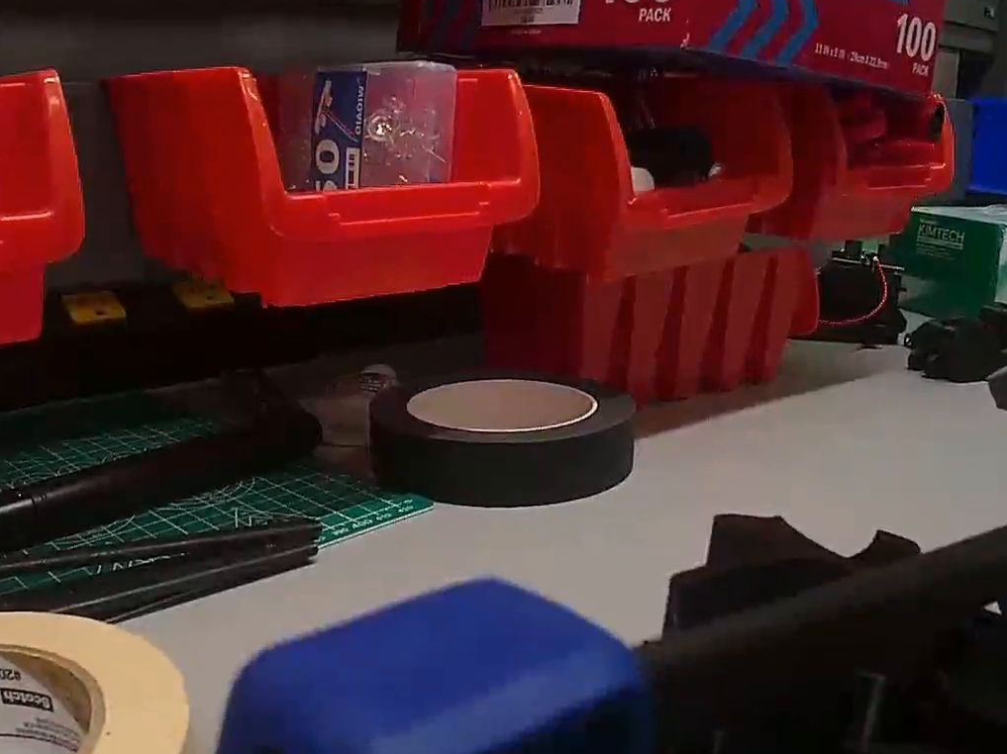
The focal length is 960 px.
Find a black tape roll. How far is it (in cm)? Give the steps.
Location: (492, 436)
Endpoints: (371, 439), (633, 439)
Span in pixels = 633 - 371 = 262 px
Physical span ≈ 10.2 cm
Depth = focal length × physical span / span in pixels = 960 × 10.2 / 262 = 37.4 cm
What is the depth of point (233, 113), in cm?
27.6
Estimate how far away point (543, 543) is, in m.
0.329
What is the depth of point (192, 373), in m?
0.545
